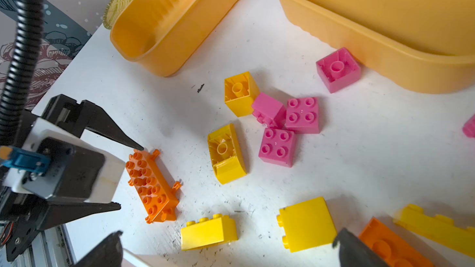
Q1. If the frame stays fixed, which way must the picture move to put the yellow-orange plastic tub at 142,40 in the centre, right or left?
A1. right

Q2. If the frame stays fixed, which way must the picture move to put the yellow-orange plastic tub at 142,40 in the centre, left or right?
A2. right

